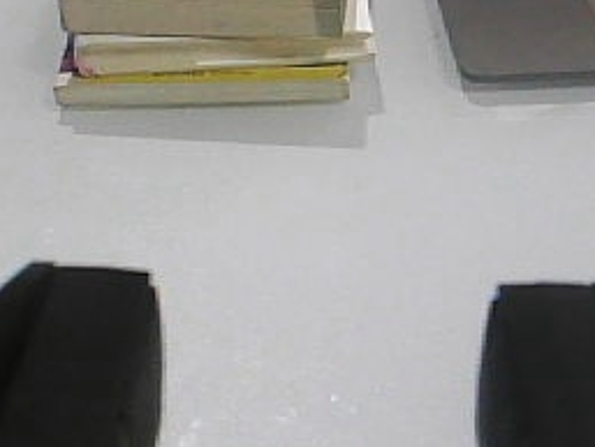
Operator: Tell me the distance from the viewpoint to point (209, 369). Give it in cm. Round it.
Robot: 46 centimetres from the camera.
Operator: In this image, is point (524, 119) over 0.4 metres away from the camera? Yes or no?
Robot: yes
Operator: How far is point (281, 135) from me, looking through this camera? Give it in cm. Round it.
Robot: Its depth is about 58 centimetres.
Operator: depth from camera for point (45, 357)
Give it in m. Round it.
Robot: I'd estimate 0.10 metres.
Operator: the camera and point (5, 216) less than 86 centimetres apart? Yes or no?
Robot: yes
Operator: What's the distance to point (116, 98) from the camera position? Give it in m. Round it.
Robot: Around 0.59 metres.
